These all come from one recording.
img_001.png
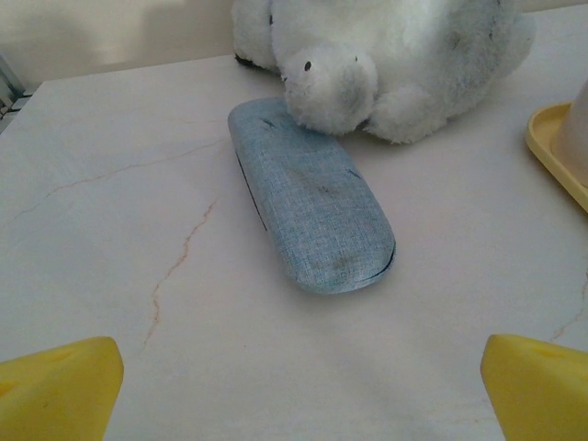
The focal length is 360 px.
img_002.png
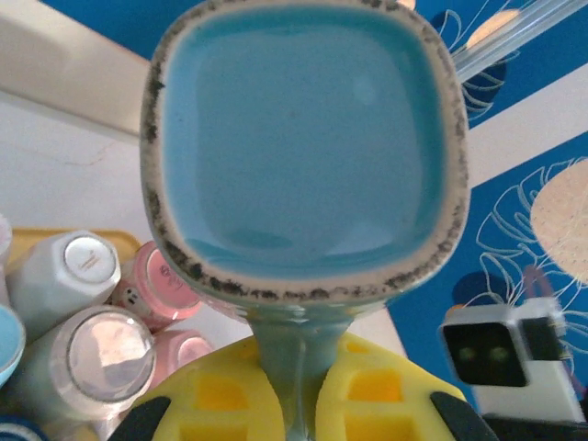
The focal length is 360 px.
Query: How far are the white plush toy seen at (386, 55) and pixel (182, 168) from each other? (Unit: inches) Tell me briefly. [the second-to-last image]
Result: 6.1 inches
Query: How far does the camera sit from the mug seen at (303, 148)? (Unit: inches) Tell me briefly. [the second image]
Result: 2.6 inches.
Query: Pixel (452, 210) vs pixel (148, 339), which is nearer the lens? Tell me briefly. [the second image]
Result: That would be pixel (452, 210).
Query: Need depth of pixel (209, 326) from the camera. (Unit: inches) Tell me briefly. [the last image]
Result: Somewhere near 21.0 inches.
